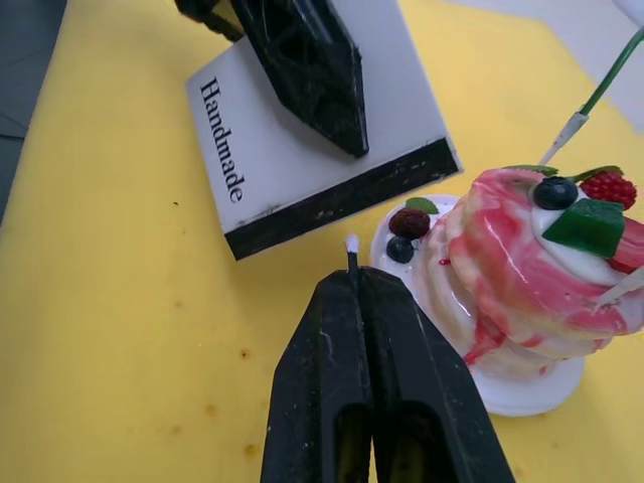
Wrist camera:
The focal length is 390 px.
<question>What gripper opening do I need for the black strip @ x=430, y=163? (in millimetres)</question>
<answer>11 mm</answer>
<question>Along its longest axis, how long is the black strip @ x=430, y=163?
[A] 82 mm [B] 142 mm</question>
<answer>A</answer>
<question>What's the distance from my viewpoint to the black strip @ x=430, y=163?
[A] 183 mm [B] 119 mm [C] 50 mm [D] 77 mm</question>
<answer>B</answer>
